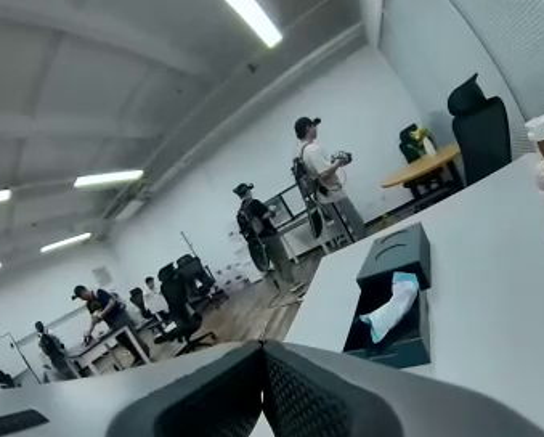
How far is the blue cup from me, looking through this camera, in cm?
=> No blue cup visible
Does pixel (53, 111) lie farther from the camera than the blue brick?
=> Not in frame
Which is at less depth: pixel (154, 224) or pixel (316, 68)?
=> Pixel (316, 68)
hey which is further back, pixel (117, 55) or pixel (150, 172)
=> Pixel (150, 172)
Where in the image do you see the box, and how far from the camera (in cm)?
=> (393, 298), 41 centimeters
